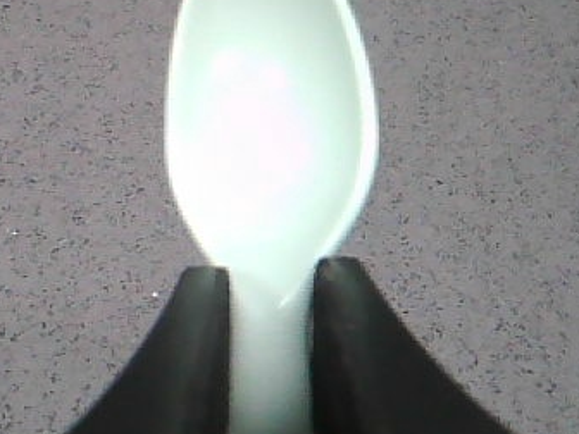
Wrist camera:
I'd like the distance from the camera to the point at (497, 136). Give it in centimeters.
Around 51.5 centimeters

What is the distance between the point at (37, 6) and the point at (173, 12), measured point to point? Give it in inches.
Around 3.2 inches

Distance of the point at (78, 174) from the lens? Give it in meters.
Around 0.440 meters

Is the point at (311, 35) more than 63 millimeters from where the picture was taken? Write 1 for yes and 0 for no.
1

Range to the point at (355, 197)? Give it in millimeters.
Around 118 millimeters

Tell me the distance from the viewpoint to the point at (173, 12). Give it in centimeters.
Around 51.8 centimeters

